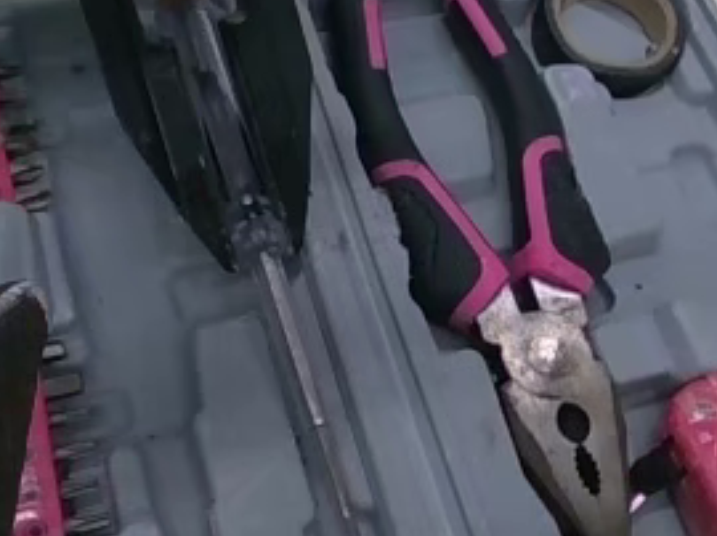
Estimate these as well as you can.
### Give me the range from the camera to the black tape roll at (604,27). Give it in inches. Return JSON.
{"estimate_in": 11.5}

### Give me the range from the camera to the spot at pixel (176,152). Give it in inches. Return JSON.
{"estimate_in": 8.3}

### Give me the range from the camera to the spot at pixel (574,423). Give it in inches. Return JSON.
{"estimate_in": 9.1}

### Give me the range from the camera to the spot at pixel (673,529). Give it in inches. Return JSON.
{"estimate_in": 9.0}

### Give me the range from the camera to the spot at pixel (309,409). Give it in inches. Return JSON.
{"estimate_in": 8.7}

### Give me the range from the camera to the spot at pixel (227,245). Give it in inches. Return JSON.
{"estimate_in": 8.7}

